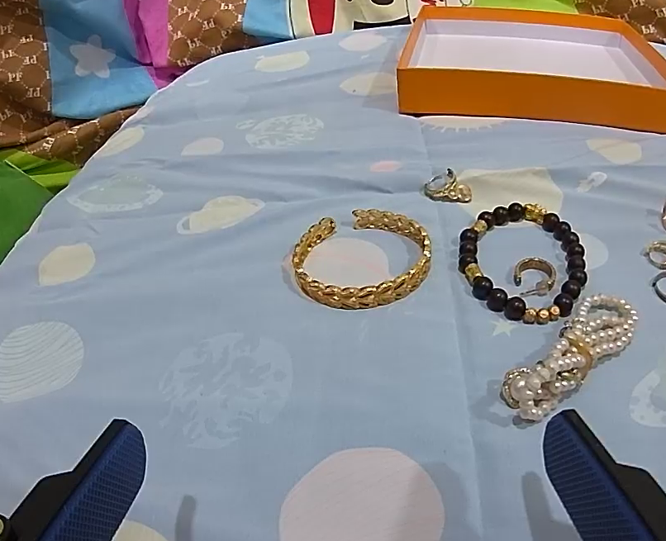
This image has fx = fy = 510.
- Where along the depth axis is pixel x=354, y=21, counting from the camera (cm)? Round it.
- 54 centimeters
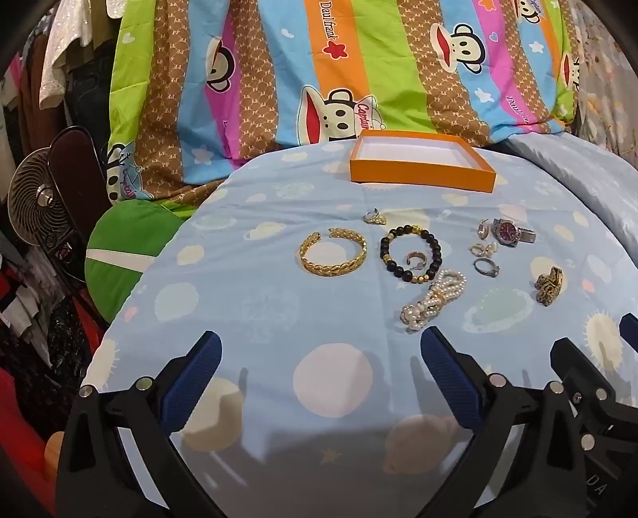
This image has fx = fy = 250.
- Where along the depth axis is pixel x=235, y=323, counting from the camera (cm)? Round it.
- 17 centimeters
